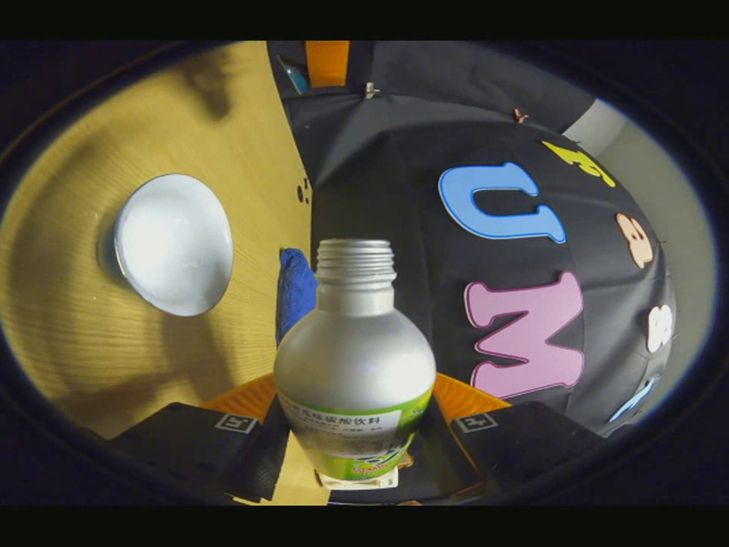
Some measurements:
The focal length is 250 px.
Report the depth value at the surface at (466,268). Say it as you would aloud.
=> fifty-one centimetres
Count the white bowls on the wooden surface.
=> There is one white bowl.
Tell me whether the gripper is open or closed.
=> The gripper is partly open, with its fingers on either side of an object.
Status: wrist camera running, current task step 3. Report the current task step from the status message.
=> The current task step is 3.
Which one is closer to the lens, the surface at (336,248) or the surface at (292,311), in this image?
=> the surface at (336,248)
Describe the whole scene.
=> A silver bottle with a green label and no cap is between the gripper's fingers. To the left, a white bowl sits on a light wooden surface, and to the right, colourful letters including a blue U and a pink M are on a black cloth. A blue cloth-like item is partly visible behind the bottle.
